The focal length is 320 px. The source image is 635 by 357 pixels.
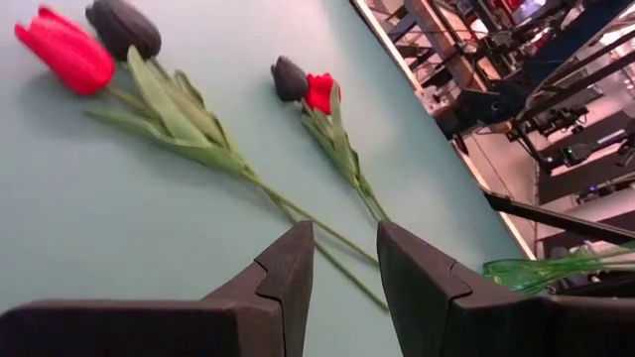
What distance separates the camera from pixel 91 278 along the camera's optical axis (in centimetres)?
15.9

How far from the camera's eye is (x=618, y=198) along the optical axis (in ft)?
12.56

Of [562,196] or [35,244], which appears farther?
[562,196]

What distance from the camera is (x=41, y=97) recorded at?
18.2 cm

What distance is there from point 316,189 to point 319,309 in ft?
0.36

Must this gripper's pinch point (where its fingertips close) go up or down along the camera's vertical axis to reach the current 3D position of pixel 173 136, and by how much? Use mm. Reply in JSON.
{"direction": "up", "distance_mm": 49}

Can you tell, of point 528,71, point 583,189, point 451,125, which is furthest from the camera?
point 583,189

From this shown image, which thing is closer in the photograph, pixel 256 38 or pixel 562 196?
pixel 256 38

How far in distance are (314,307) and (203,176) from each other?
0.13 metres

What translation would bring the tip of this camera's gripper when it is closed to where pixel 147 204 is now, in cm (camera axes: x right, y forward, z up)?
(-11.5, 8.4, 0.5)

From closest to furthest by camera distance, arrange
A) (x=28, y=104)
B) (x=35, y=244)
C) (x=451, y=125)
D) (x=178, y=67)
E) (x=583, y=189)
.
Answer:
(x=35, y=244) < (x=28, y=104) < (x=178, y=67) < (x=451, y=125) < (x=583, y=189)

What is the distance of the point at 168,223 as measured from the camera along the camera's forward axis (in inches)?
7.78

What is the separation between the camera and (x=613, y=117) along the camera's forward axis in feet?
12.70

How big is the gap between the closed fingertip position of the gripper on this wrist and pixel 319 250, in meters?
0.17

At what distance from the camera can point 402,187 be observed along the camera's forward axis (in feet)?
1.38

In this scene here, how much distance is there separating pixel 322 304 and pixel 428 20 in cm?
154.9

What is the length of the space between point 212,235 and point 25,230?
0.308 feet

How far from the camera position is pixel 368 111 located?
45.7cm

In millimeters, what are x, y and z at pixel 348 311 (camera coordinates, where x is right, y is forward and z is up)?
(24, 264, -107)

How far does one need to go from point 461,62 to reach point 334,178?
1373mm

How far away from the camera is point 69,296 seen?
0.15m

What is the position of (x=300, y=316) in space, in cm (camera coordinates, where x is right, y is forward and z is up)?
(-0.5, 7.6, -3.2)

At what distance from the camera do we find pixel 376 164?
404 mm

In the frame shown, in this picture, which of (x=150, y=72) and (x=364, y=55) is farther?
(x=364, y=55)

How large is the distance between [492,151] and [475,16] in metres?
2.22

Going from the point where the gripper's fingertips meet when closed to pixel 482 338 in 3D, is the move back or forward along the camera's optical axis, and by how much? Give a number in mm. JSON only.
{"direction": "back", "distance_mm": 58}

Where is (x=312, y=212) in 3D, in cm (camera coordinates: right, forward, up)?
(-0.7, 28.8, -2.8)
